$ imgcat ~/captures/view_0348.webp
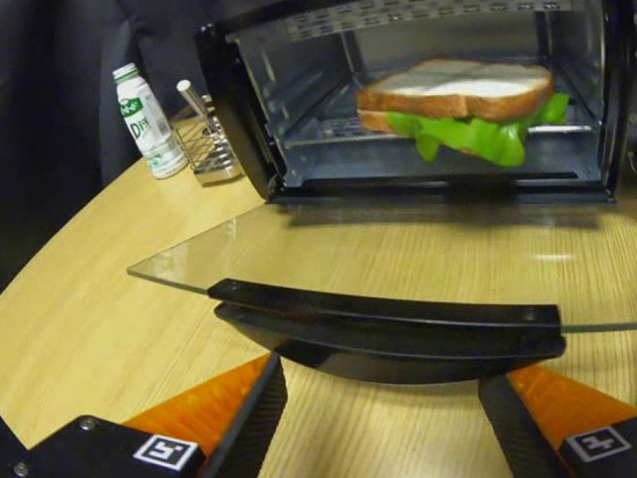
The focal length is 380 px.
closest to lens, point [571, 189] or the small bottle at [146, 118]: point [571, 189]
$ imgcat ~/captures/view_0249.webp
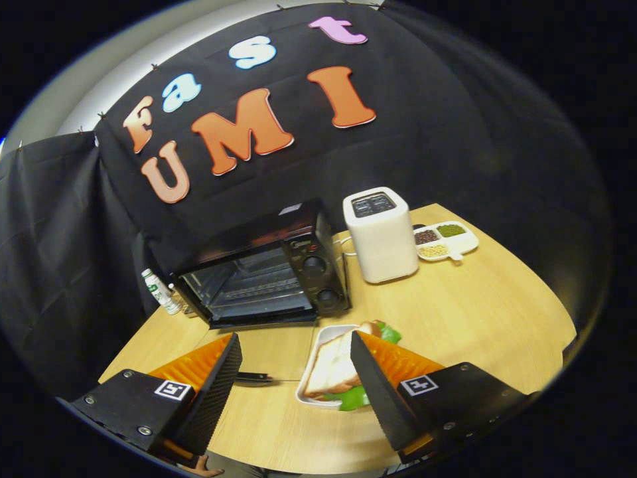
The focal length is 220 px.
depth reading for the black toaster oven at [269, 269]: 20.6in
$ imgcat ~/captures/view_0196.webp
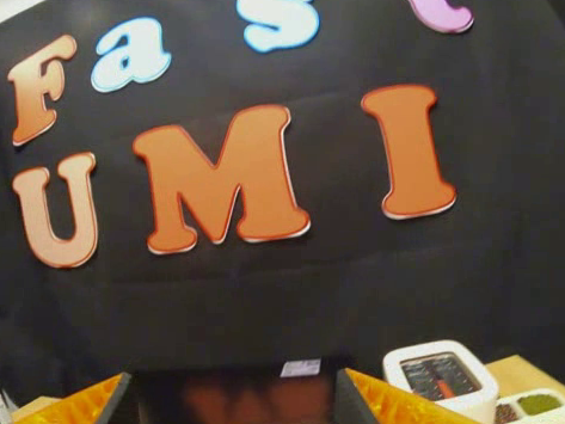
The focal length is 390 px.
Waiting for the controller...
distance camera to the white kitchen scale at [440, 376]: 15.9in
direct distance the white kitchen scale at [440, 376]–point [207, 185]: 22.6in
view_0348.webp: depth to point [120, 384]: 9.4in
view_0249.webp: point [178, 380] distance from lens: 2.5in
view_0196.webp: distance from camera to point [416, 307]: 27.7in
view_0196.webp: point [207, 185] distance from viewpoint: 30.2in
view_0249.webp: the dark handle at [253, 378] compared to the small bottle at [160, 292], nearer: the dark handle
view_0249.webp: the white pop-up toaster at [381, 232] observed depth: 14.3in
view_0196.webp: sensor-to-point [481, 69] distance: 28.5in
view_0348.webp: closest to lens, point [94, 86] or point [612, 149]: point [612, 149]
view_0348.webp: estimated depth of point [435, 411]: 6.5in
